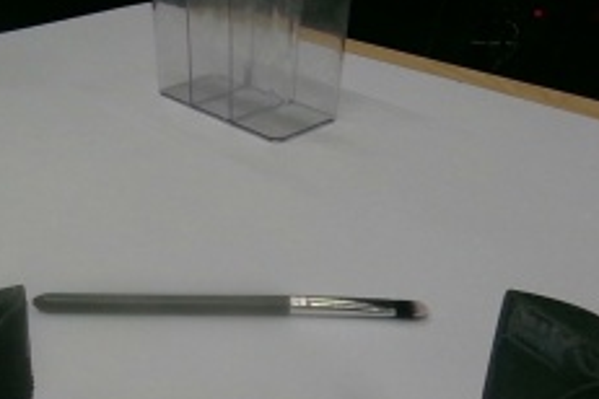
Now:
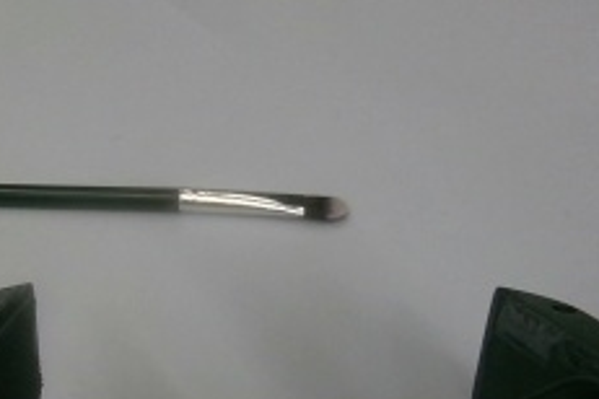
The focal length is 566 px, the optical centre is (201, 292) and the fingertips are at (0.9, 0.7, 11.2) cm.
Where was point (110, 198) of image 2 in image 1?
[227, 304]
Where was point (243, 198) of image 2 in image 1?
[343, 304]
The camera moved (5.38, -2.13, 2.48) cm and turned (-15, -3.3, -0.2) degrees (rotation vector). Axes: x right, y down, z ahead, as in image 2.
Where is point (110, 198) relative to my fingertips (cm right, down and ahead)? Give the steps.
Match in image 1: (227, 304)
Lens distortion: small
Without the rotation = (227, 304) rotated by (15, 3.3, 0.2) degrees = (261, 153)
Parallax in x = 261 - 110 = 151 px
Pixels from centre = 261 - 201 = 60 px
Depth = (focal length * move right - pixels from centre * move ahead) / parallax = (566 * 5.38 - 60 * 2.48) / 151 = (3045.08 - 148.8) / 151 = 2896.28 / 151 = 19.2 cm
Right of the camera = (x - centre x) * depth / focal length = (110 - 201) * 19.2 / 566 = -3.1 cm
Down from the camera = (y - centre y) * depth / focal length = (198 - 292) * 19.2 / 566 = -3.2 cm
Offset = (right, down, depth) - fingertips = (-3.1, -3.2, 19.2) - (0.9, 0.7, 11.2) = (-4.0, -3.9, 8.0) cm
Between the fingers? no
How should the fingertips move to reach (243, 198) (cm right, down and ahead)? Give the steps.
Match in image 1: (343, 304)
Lens distortion: small
Without the rotation = (343, 304) rotated by (15, 3.3, 0.2) degrees = (383, 153)
Parallax in x = 383 - 243 = 140 px
Pixels from centre = 383 - 201 = 182 px
Depth = (focal length * move right - pixels from centre * move ahead) / parallax = (566 * 5.38 - 182 * 2.48) / 140 = (3045.08 - 451.36) / 140 = 2593.72 / 140 = 18.5 cm
Right of the camera = (x - centre x) * depth / focal length = (243 - 201) * 18.5 / 566 = 1.4 cm
Down from the camera = (y - centre y) * depth / focal length = (198 - 292) * 18.5 / 566 = -3.1 cm
Offset = (right, down, depth) - fingertips = (1.4, -3.1, 18.5) - (0.9, 0.7, 11.2) = (0.5, -3.8, 7.3) cm
Between the fingers? no
